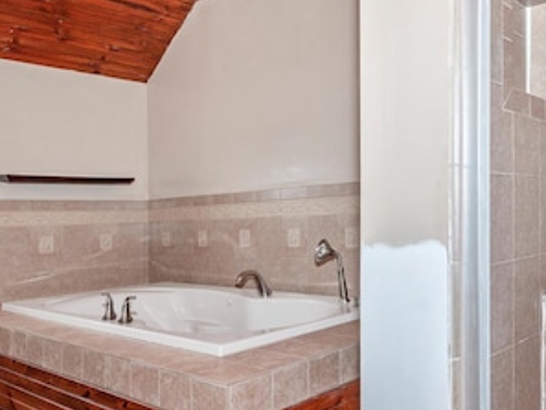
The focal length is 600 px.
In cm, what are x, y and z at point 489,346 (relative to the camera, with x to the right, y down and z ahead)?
(57, 37, 152)

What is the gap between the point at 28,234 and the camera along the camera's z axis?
4.01 m

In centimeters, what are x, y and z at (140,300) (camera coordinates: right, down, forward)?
(-82, 60, 388)

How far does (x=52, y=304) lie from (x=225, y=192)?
4.00 feet

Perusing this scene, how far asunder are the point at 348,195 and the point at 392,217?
187 cm

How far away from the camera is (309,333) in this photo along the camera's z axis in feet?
8.33

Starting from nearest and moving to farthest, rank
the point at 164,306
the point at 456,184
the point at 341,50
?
the point at 456,184, the point at 341,50, the point at 164,306

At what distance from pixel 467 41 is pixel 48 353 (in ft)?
7.22

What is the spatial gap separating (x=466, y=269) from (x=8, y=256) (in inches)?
131

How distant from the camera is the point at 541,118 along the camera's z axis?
6.61 feet

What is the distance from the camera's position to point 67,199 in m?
4.20

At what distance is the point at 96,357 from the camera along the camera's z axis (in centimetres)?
241

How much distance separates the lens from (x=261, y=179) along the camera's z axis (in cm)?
374

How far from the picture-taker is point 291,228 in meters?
3.54

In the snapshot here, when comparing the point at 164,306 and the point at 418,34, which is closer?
the point at 418,34

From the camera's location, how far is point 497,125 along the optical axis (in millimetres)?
1718

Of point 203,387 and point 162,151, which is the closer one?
point 203,387

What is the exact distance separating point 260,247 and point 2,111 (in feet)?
6.00

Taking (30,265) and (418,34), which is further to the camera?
(30,265)

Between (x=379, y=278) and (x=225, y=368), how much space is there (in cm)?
88

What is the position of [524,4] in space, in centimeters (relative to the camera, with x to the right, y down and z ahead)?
(89, -70, 204)

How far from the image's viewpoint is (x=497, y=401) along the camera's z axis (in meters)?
1.72

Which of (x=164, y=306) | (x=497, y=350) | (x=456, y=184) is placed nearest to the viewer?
(x=456, y=184)
